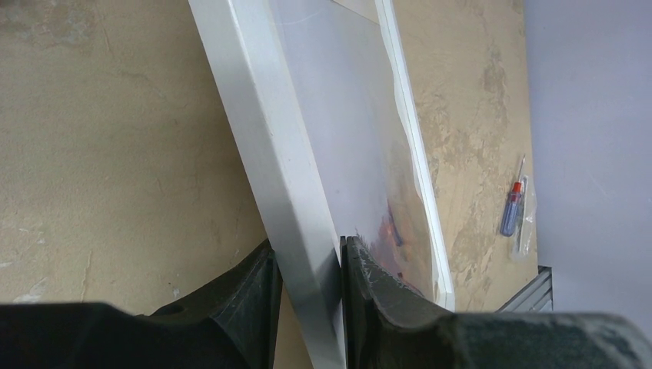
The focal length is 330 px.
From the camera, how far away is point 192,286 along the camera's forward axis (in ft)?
0.851

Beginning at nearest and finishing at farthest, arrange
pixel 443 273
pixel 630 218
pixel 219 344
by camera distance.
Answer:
pixel 219 344 → pixel 443 273 → pixel 630 218

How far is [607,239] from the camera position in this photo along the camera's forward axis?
2.074 ft

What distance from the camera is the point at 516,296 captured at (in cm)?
63.3

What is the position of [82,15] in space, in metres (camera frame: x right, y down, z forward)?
(-0.163, -0.112, 0.214)

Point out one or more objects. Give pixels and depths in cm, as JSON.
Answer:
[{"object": "bagged screwdriver", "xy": [513, 206], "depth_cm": 59.2}, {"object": "white rail", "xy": [262, 115], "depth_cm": 10.9}]

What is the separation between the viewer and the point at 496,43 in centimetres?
56.5

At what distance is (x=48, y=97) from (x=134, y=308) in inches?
5.92

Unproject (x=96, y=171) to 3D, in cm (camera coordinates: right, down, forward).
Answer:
(-15.7, -1.1, 21.9)

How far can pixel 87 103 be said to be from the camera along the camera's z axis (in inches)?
8.49

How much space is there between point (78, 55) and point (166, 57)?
0.054 m

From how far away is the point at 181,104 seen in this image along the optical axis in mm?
252

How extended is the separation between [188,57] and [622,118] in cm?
71.0

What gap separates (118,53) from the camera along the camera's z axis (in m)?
0.226

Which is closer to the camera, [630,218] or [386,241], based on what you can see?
[386,241]

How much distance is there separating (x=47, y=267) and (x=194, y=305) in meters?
0.198

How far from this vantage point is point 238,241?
0.926 feet

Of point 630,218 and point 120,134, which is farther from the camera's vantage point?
point 630,218
